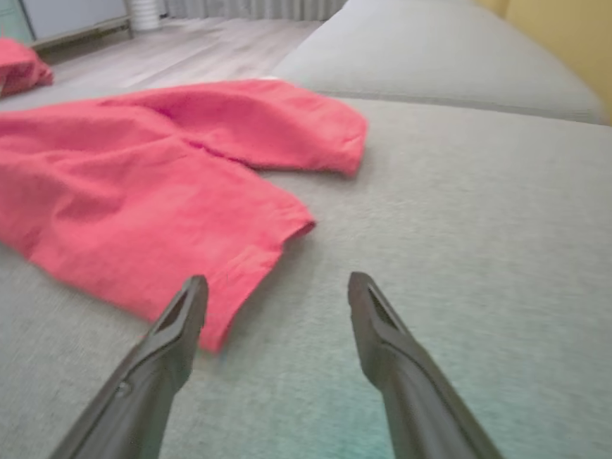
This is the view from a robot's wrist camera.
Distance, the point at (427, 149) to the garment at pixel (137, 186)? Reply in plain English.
The real-world distance between the point at (427, 149) and the garment at pixel (137, 186) is approximately 210 millimetres.
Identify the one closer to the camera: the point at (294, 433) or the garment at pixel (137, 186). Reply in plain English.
Measured from the camera, the closer of the point at (294, 433) and the garment at pixel (137, 186) is the point at (294, 433).
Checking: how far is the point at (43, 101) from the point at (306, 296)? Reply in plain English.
The Euclidean distance from the point at (43, 101) to the point at (306, 296) measures 415 millimetres.
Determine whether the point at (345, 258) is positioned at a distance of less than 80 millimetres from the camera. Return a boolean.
False
